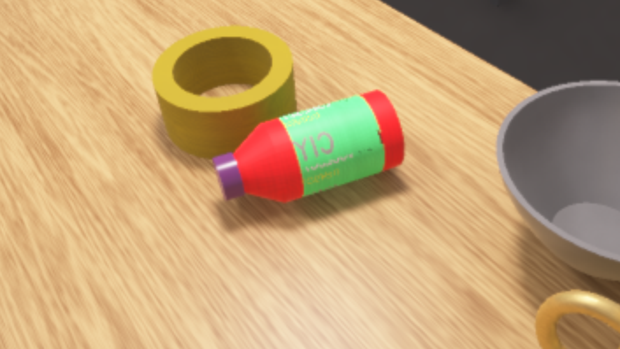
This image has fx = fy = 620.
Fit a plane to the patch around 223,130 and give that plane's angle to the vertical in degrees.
0 deg
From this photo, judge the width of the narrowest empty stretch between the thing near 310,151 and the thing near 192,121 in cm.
1.4 centimeters
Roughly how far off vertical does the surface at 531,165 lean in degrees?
33 deg
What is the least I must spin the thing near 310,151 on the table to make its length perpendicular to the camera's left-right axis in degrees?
72 deg
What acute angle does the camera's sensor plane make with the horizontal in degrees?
44 deg
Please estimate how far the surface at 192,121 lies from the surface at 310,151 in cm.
9.7 centimeters
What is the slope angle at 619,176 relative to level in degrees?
54 deg
